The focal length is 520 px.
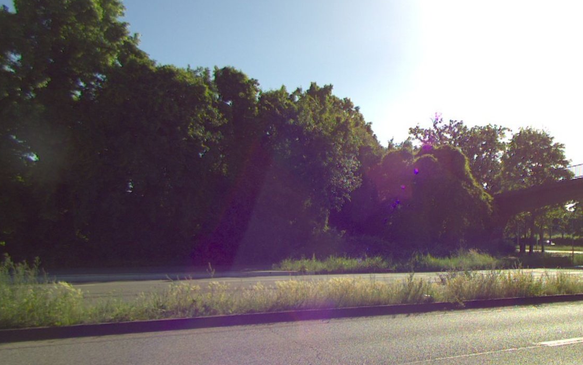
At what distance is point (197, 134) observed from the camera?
27151mm

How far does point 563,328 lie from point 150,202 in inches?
829

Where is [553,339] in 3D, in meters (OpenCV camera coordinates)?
(3.93, 2.25, 7.14)

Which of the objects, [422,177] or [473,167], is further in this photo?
[473,167]

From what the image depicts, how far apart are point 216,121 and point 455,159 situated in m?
17.1

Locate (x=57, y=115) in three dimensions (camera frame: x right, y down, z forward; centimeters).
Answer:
(-1044, -285, 2600)

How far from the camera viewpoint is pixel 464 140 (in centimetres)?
5488

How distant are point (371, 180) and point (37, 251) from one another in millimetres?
26323

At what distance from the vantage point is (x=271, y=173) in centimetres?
3074

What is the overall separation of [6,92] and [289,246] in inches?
620

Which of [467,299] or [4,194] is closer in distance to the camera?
[467,299]

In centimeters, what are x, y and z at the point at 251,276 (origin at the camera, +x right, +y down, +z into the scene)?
(-161, 369, 2152)

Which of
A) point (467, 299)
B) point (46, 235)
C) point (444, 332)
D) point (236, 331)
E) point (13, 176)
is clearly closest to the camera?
point (444, 332)

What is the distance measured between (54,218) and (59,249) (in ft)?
7.72

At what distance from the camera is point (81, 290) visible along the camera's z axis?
17.6m

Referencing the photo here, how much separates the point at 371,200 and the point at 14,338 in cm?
3700

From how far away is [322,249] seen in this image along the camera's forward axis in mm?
30376

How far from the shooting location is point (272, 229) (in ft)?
95.8

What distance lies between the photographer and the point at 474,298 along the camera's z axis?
1074 centimetres

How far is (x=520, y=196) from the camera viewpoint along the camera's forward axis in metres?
40.0

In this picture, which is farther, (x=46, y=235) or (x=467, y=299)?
(x=46, y=235)

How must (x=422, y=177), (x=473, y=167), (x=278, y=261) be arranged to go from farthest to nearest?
1. (x=473, y=167)
2. (x=422, y=177)
3. (x=278, y=261)

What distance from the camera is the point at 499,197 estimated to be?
138ft
